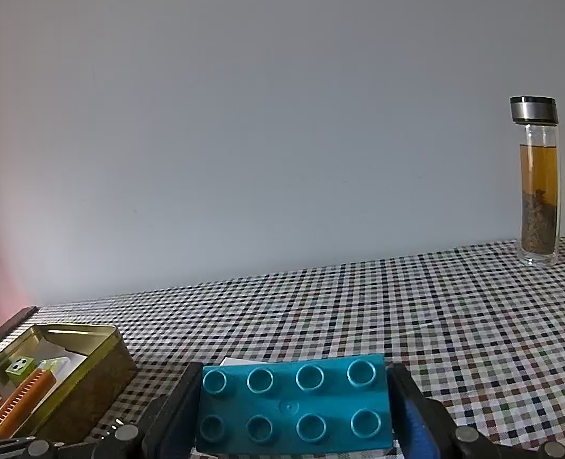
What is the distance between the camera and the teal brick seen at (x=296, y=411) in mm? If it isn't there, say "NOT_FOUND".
Looks like 84 millimetres.
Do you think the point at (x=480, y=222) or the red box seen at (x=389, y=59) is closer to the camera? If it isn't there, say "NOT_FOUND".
NOT_FOUND
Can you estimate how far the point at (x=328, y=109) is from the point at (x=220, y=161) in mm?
That's roughly 167 millimetres.
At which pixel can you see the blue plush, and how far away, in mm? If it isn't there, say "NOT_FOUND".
NOT_FOUND
